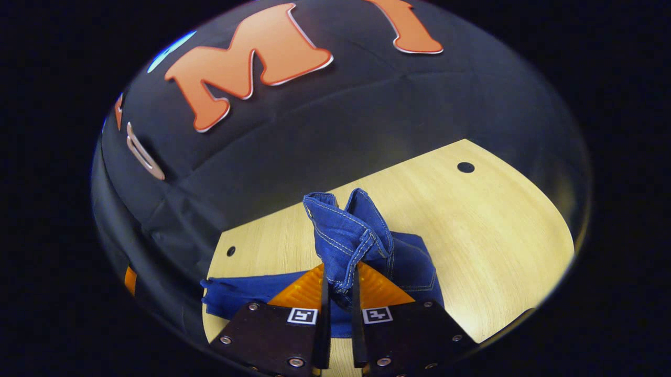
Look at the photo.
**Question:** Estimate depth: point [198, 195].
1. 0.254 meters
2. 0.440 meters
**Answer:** 2. 0.440 meters

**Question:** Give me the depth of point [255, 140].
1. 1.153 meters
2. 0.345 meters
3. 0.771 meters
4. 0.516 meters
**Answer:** 2. 0.345 meters

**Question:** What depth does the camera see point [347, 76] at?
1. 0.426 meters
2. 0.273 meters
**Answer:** 2. 0.273 meters

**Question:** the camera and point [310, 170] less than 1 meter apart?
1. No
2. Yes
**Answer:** 2. Yes

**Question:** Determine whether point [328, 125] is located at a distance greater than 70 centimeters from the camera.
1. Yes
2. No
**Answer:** 2. No

